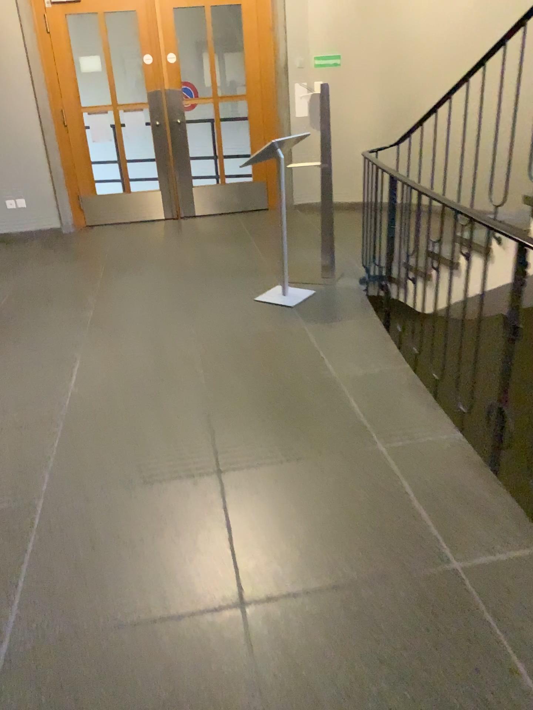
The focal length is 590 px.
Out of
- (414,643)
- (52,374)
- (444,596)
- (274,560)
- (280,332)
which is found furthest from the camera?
(280,332)

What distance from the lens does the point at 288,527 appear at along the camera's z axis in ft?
6.86

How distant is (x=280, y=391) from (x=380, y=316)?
41.5 inches

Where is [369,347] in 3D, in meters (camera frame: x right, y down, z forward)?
(0.59, 0.00, 3.37)

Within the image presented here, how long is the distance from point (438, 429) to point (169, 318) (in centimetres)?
202

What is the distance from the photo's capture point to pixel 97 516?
220 cm

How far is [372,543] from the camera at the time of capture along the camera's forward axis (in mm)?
1993

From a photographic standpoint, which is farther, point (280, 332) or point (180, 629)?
point (280, 332)

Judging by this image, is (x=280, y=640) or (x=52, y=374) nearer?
(x=280, y=640)

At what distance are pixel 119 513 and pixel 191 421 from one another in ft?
2.14

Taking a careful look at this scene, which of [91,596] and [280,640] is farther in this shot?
[91,596]

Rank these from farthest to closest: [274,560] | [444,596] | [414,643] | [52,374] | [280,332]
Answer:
1. [280,332]
2. [52,374]
3. [274,560]
4. [444,596]
5. [414,643]

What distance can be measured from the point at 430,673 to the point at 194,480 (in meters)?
1.13

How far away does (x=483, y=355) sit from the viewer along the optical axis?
238cm

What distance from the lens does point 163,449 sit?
257 centimetres

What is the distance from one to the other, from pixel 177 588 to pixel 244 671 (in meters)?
0.37

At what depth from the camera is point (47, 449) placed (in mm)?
2631

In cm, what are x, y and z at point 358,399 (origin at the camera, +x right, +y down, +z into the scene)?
(45, 25, 285)

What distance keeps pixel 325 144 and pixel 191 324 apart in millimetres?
1545

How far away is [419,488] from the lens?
7.32 ft

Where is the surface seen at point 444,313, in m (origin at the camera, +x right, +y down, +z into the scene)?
(0.81, -0.15, 2.71)

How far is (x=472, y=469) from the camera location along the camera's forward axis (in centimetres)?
232

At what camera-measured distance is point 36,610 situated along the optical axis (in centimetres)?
182
